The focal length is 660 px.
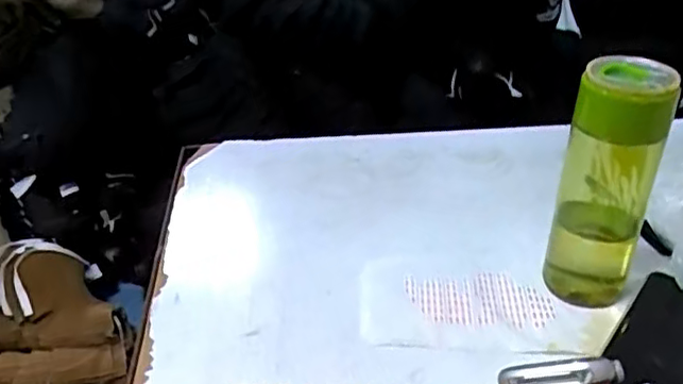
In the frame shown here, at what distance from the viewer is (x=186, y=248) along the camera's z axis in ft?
2.00

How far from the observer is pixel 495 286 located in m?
0.55

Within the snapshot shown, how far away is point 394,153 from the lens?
0.78 metres

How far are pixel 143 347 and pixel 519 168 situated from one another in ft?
1.39

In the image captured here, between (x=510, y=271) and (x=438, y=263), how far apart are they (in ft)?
0.20

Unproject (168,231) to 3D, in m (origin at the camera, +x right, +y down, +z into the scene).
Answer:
(-0.163, 0.037, 0.623)

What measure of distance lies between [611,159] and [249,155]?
16.63 inches

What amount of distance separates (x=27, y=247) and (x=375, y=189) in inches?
47.57

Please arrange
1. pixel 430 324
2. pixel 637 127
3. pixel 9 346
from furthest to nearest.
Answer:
pixel 9 346, pixel 430 324, pixel 637 127

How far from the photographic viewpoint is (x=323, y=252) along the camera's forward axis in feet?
1.98

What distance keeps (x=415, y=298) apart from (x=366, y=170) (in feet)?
0.79

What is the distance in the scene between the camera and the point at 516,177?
694 mm

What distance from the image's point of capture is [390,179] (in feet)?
2.38

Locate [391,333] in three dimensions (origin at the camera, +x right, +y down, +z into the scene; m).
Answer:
(0.039, 0.110, 0.514)

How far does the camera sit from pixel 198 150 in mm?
771

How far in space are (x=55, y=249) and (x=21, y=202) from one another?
22.4 centimetres

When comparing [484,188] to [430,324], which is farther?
[484,188]

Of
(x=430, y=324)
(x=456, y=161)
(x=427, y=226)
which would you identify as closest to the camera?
(x=430, y=324)

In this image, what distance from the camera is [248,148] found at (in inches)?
31.68

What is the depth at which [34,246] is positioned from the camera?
1672 millimetres

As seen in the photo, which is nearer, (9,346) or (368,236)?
(368,236)

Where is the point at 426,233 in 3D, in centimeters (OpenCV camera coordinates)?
(8.0, 3.9, 61.9)
